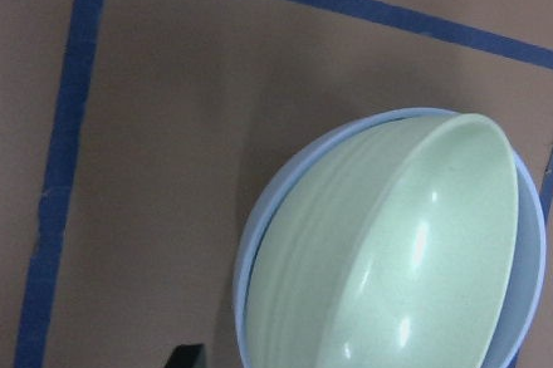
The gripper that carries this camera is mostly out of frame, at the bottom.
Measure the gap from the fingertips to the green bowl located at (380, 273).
approx. 10.2 cm
